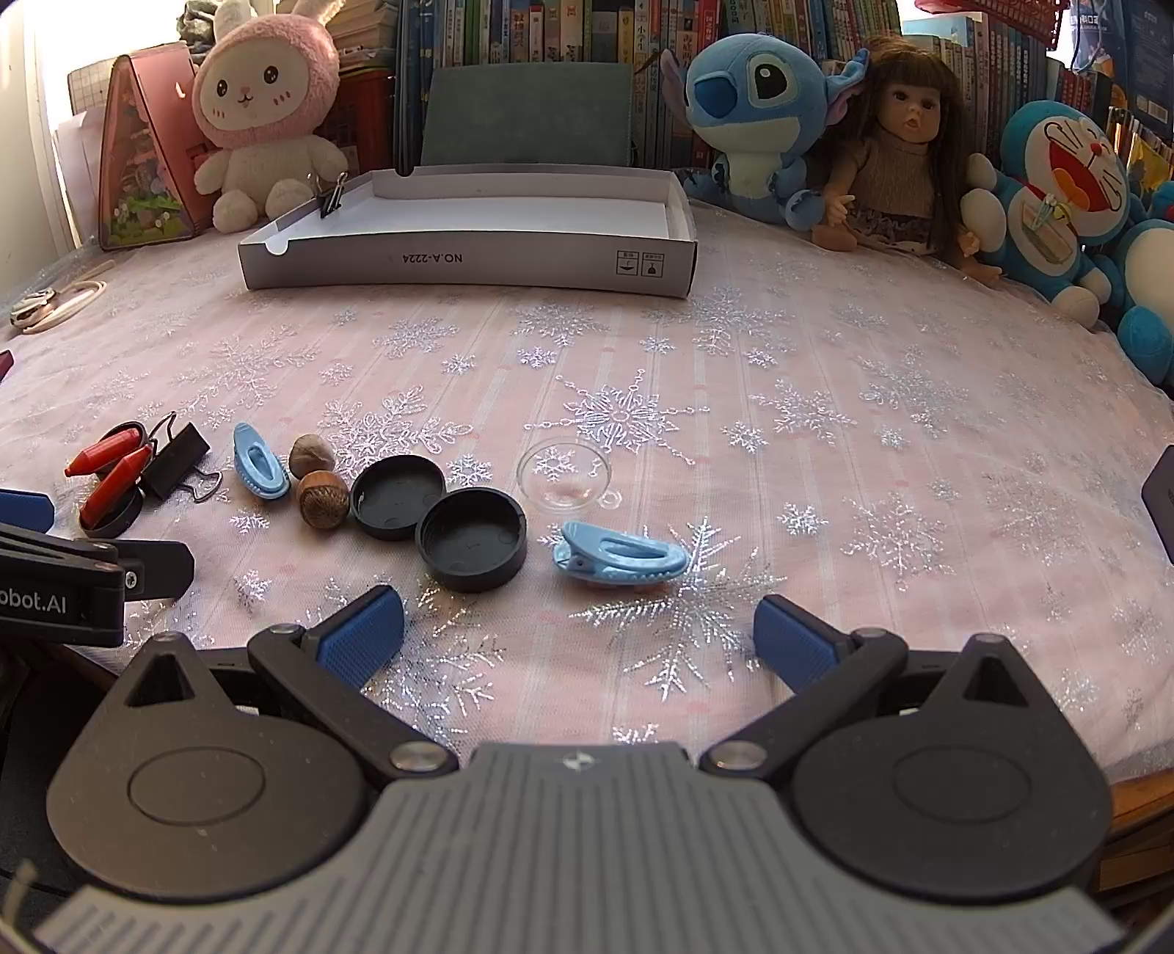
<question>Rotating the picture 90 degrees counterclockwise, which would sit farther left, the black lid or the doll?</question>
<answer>The doll</answer>
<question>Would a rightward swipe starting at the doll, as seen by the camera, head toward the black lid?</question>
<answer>No</answer>
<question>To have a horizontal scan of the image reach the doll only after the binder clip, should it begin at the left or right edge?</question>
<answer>Left</answer>
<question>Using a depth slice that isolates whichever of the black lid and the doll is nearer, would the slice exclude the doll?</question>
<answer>Yes</answer>
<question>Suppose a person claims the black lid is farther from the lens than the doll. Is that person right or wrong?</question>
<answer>Wrong</answer>
